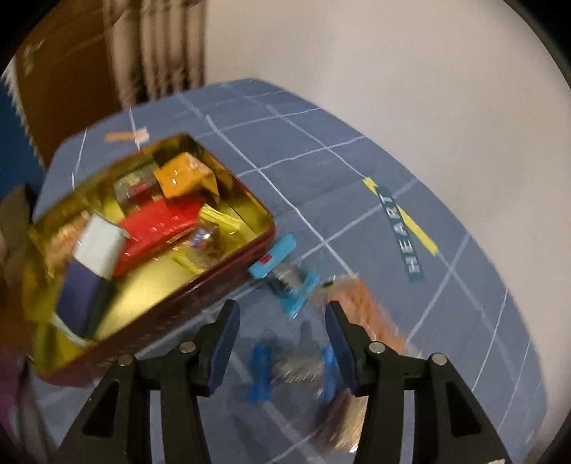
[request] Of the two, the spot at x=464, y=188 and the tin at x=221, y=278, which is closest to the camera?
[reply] The tin at x=221, y=278.
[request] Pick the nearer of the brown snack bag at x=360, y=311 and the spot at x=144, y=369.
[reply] The spot at x=144, y=369.
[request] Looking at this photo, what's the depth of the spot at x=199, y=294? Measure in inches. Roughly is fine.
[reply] 5 in.
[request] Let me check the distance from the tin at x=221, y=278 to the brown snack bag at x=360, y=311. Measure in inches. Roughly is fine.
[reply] 4 in.
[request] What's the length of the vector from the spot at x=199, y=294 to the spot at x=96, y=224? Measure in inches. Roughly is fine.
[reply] 5 in.
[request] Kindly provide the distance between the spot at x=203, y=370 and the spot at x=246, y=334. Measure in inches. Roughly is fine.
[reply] 4 in.
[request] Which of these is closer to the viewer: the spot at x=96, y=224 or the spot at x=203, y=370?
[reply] The spot at x=203, y=370.
